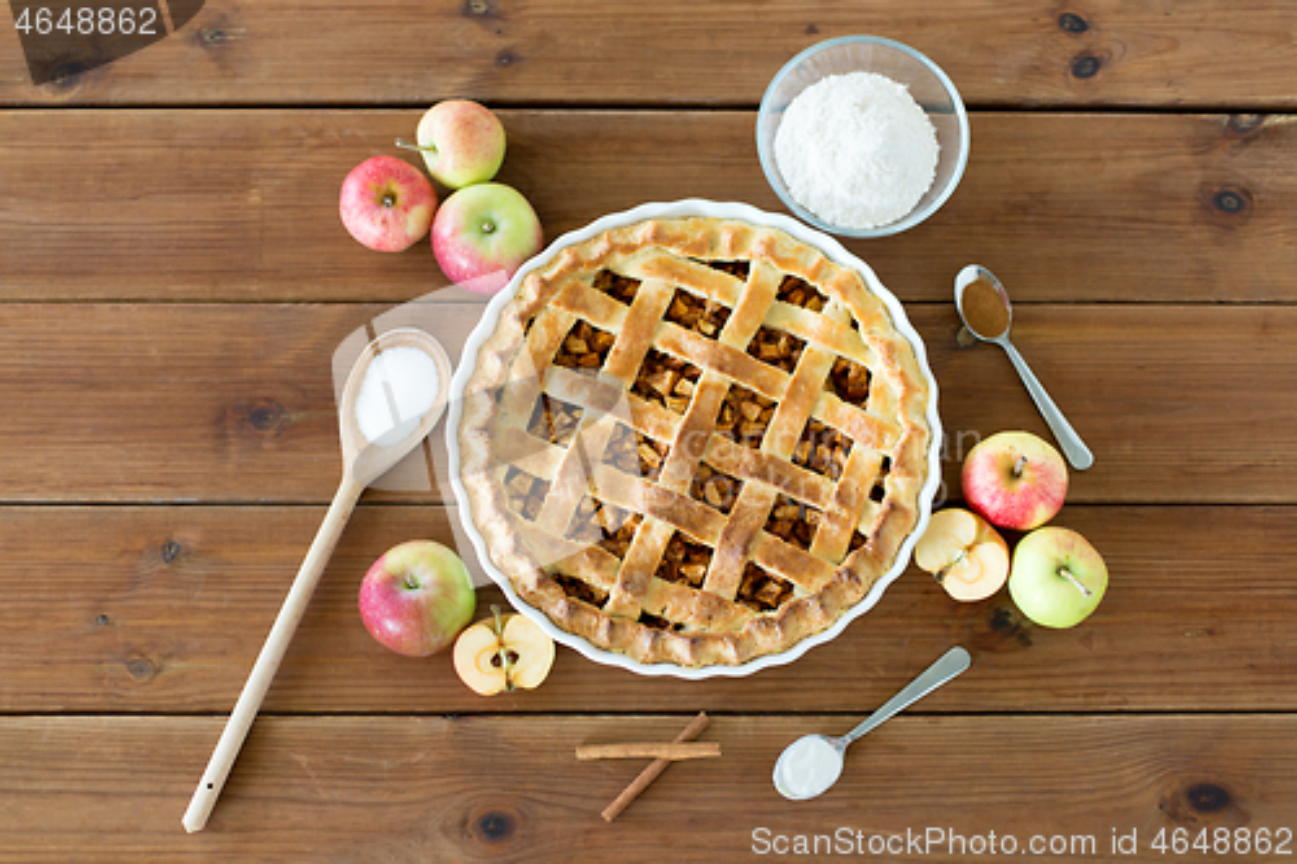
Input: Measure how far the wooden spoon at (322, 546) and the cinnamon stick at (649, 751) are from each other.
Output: 22.6 cm.
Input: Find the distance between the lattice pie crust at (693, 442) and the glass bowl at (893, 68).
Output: 26.9 cm.
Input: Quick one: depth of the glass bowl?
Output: 67.1 cm.
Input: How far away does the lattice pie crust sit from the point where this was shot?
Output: 59.6 cm.
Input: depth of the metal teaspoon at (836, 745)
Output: 65.0 cm.
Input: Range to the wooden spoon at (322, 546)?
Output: 64.7 cm.
